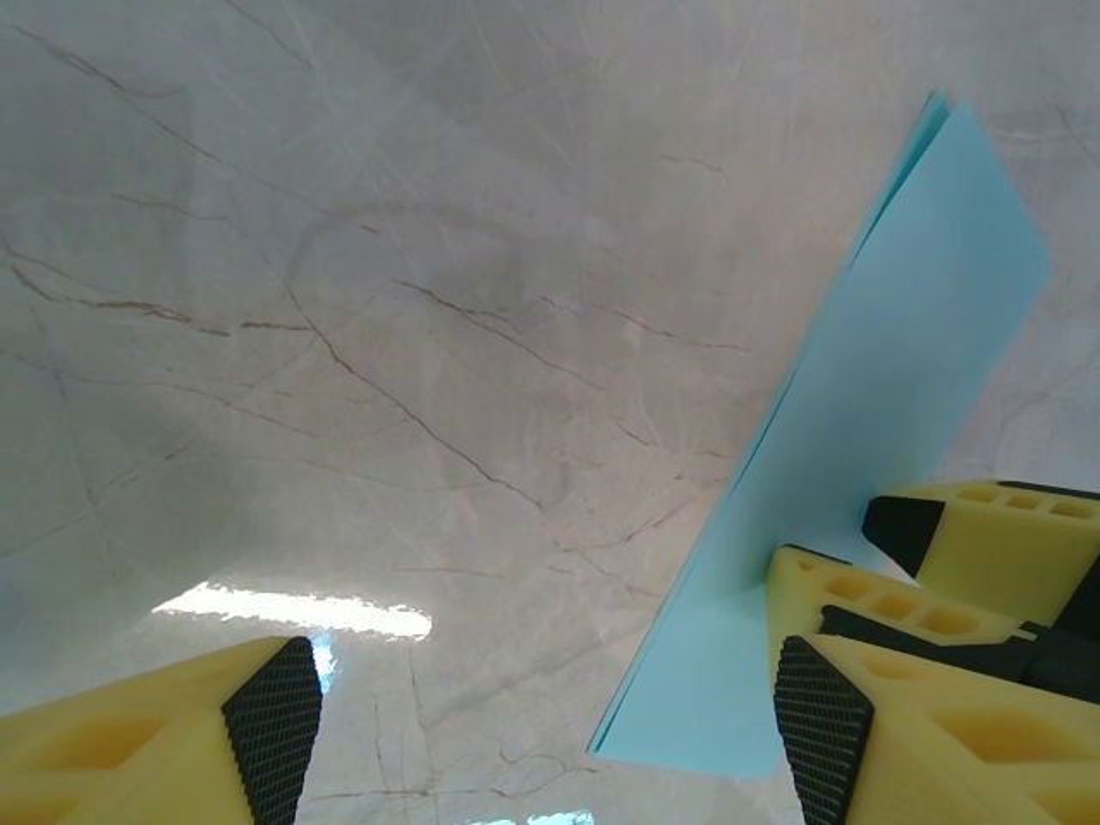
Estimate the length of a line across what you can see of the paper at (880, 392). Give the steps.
True size ≈ 20.1 cm
Opposite edges: (682, 767), (1000, 167)
Size in the image = √((1000 - 682)² + (767 - 167)²) = 679 px
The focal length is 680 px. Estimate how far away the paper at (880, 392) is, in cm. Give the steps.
Distance = focal length · true size / size in the image = 680 · 20.1 / 679 = 20.1 cm
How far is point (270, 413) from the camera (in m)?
0.103
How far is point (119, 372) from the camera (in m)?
0.090
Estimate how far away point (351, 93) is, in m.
0.096
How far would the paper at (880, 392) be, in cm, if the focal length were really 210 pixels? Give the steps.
Distance = focal length · true size / size in the image = 210 · 20.1 / 679 = 6.2 cm
